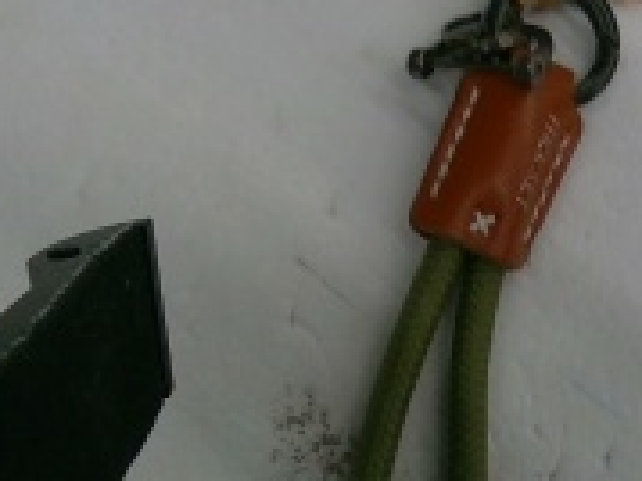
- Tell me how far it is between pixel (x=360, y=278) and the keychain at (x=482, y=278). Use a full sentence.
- The distance of pixel (x=360, y=278) from the keychain at (x=482, y=278) is about 2.3 cm.
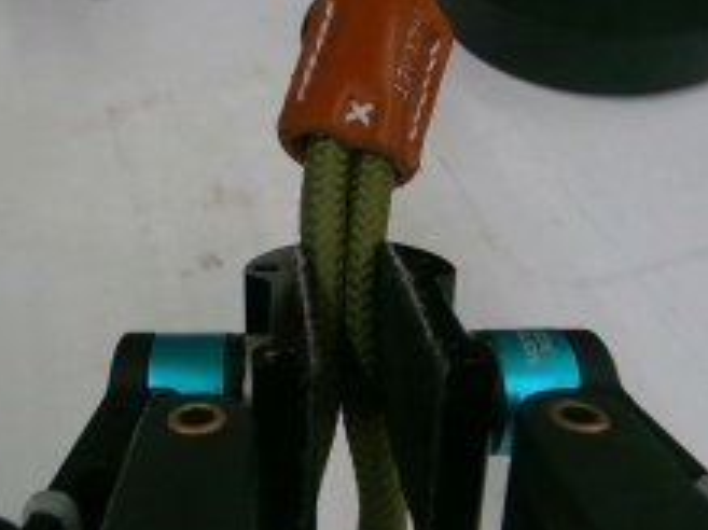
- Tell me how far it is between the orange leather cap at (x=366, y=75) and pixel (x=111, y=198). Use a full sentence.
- The distance of the orange leather cap at (x=366, y=75) from pixel (x=111, y=198) is about 20.4 cm.
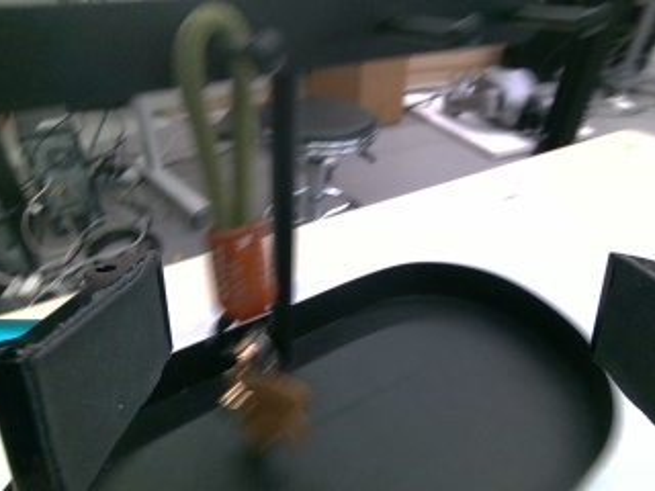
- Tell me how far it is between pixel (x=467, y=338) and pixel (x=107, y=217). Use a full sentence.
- The distance of pixel (x=467, y=338) from pixel (x=107, y=217) is about 151.6 cm.
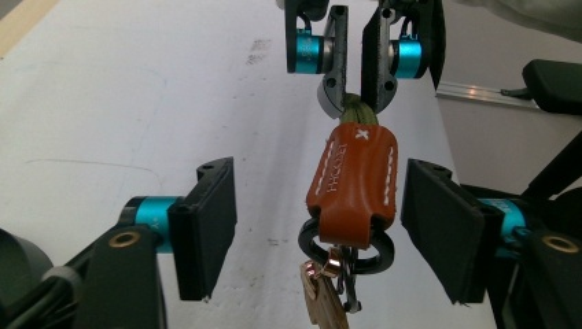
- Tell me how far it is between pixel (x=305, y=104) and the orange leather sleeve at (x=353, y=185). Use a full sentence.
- The distance of pixel (x=305, y=104) from the orange leather sleeve at (x=353, y=185) is about 24.4 cm.
